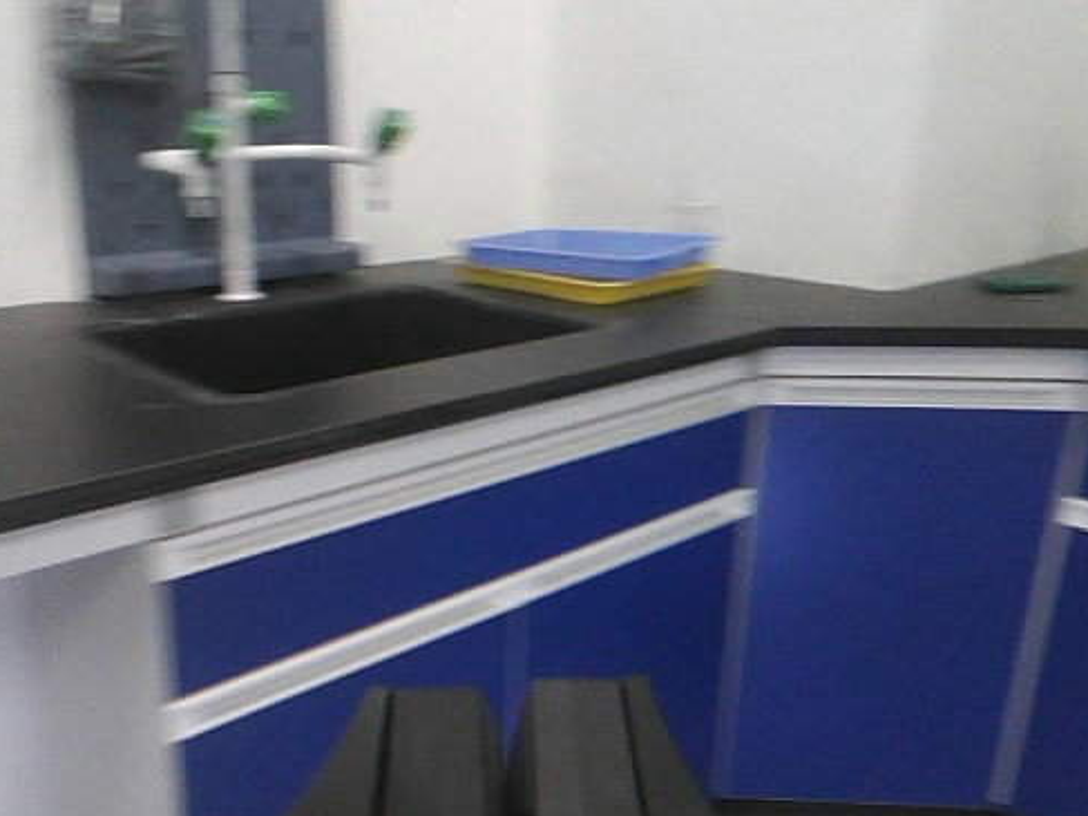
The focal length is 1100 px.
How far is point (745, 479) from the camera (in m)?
1.391
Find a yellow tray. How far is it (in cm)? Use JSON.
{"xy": [602, 291], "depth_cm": 142.8}
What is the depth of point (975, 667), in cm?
147.1
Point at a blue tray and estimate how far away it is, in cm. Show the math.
Position in the image: (675, 251)
Edge pixels: (465, 249), (702, 257)
Size in the image = √((702 − 465)² + (257 − 249)²) = 237 px
True size ≈ 33.0 cm
Distance = focal length × true size ÷ size in the image = 1100 × 33.0 ÷ 237 = 153.2 cm
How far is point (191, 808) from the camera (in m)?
0.973
